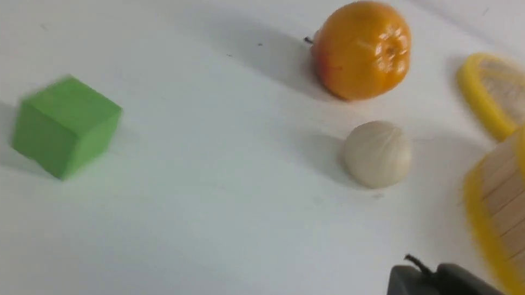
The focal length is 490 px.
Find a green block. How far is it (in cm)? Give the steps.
Location: (67, 120)
Opposite edges: (39, 164), (88, 87)
Apparent span = sqrt((88 - 39)^2 + (164 - 87)^2) = 91 px
True span ≈ 4.5 cm
Depth = focal length * true span / apparent span = 490 * 4.5 / 91 = 24.2 cm
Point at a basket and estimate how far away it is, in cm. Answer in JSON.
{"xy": [522, 189], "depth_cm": 36.0}
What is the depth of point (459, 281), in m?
0.105
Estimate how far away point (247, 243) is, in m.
0.268
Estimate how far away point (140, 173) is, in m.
0.268
